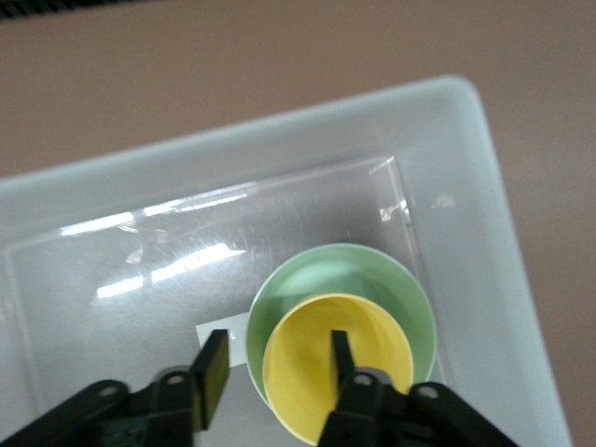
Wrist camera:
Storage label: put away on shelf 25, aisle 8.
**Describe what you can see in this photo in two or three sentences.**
A translucent plastic bin sits on a plain brown surface, with a yellow cup resting inside a pale green bowl-shaped container. Two black gripper fingers reach in from the bottom of the view. Bright reflections of light show on the floor of the bin.

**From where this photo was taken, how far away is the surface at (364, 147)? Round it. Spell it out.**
twenty-six centimetres

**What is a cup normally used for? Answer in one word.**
Drinking

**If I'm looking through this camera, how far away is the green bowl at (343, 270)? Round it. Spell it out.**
twenty-seven centimetres

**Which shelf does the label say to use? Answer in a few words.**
Shelf 25

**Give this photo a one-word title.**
Nested

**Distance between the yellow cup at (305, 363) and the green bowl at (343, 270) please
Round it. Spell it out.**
seven centimetres

